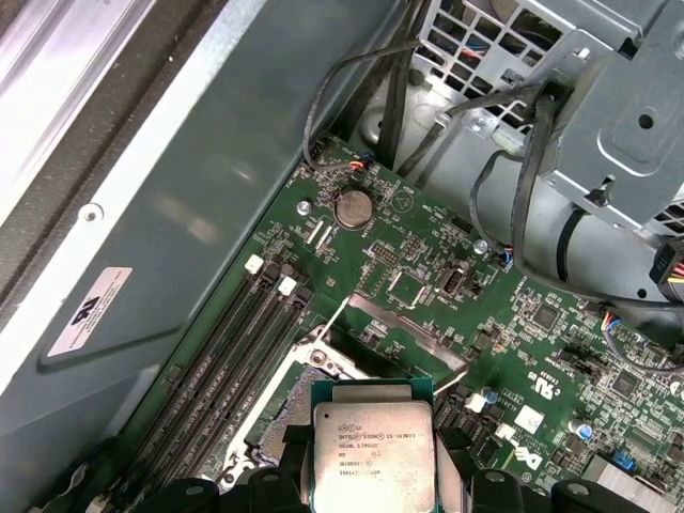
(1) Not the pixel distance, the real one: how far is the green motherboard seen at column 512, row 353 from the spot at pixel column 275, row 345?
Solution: 13.1 cm
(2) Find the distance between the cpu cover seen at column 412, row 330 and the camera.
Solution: 23.4 cm
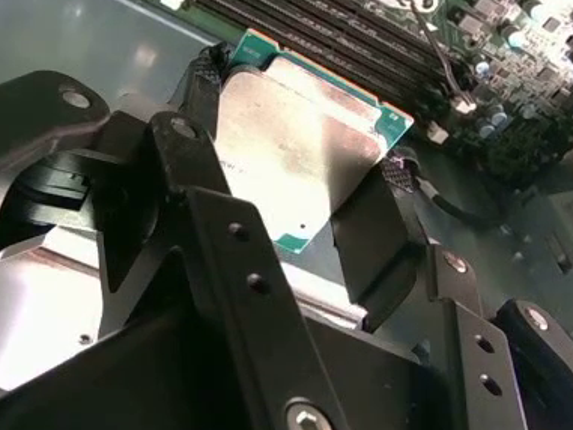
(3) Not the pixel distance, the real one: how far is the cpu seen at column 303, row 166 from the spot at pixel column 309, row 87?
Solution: 1.9 cm
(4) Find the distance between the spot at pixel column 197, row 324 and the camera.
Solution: 7.8 cm
